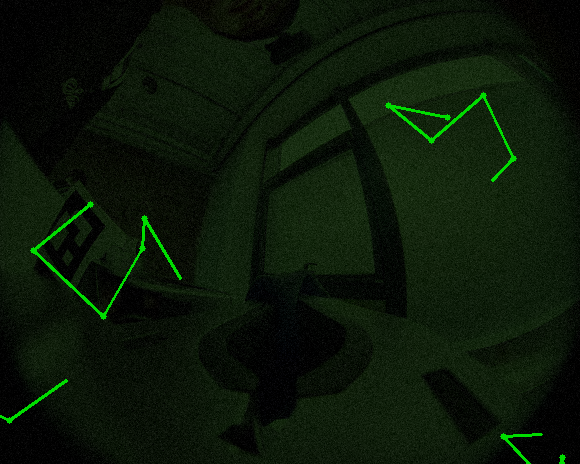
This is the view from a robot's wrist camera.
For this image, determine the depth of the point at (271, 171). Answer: 1.41 meters or so.
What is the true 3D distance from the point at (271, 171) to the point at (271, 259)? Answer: About 0.94 meters apart.
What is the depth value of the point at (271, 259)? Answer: 1.06 meters, roughly.
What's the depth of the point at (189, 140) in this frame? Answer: About 1.69 meters.
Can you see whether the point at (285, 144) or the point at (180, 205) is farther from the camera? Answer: The point at (180, 205) is more distant.
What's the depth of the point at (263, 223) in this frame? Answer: Its depth is about 1.15 meters.
